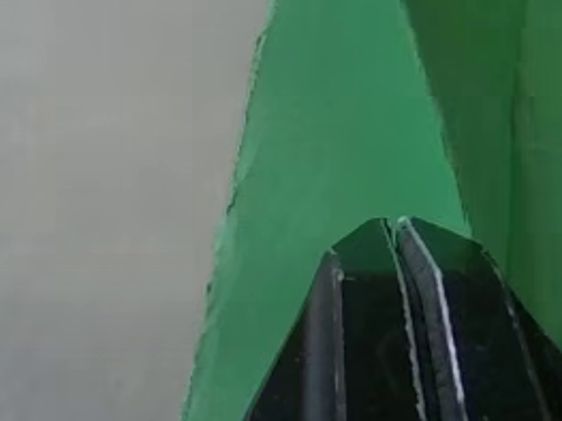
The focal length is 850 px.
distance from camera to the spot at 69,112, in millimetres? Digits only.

119

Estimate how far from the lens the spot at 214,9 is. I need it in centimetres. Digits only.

12.5

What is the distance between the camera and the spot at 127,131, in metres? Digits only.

0.116

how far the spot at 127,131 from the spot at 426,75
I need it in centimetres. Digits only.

4.1

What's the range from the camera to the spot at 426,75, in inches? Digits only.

4.5

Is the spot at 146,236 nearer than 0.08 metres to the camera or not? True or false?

False

